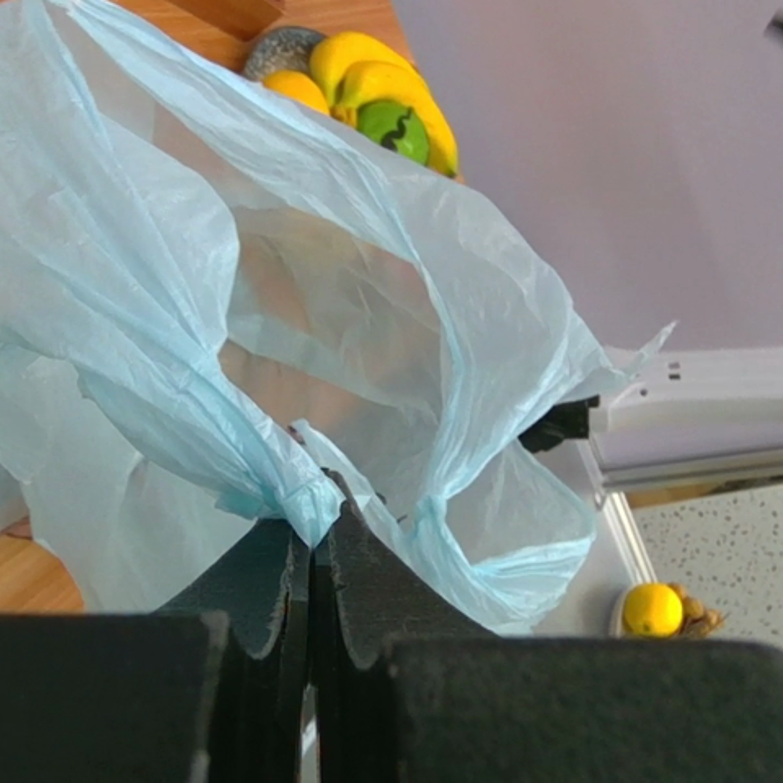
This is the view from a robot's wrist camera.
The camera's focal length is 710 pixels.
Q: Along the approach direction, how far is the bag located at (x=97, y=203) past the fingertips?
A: around 29 millimetres
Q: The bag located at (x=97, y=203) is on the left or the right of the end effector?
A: left
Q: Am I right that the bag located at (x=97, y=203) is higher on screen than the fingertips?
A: yes
